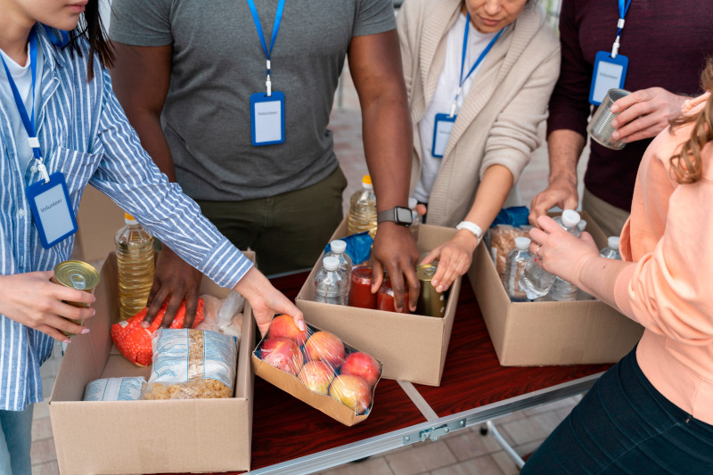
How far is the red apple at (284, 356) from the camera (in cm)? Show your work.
Opposite edges: (261, 345), (303, 364)
Real size ~ 9.0 cm
Size in pixels = sqrt((303 - 261)**2 + (364 - 345)**2) = 46 px
Focal length ~ 620 px
Depth = focal length * real size / size in pixels = 620 * 9.0 / 46 = 121.3 cm
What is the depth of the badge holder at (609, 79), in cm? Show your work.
Opposite edges: (605, 51), (597, 106)
Real size ~ 15.9 cm
Size in pixels = sqrt((605 - 597)**2 + (106 - 51)**2) = 56 px
Depth = focal length * real size / size in pixels = 620 * 15.9 / 56 = 176.0 cm
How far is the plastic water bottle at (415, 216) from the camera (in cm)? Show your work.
Opposite edges: (413, 197), (416, 241)
Real size ~ 12.5 cm
Size in pixels = sqrt((416 - 413)**2 + (241 - 197)**2) = 44 px
Depth = focal length * real size / size in pixels = 620 * 12.5 / 44 = 176.1 cm
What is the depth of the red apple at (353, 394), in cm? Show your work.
Opposite edges: (334, 378), (370, 404)
Real size ~ 8.6 cm
Size in pixels = sqrt((370 - 334)**2 + (404 - 378)**2) = 44 px
Depth = focal length * real size / size in pixels = 620 * 8.6 / 44 = 121.2 cm
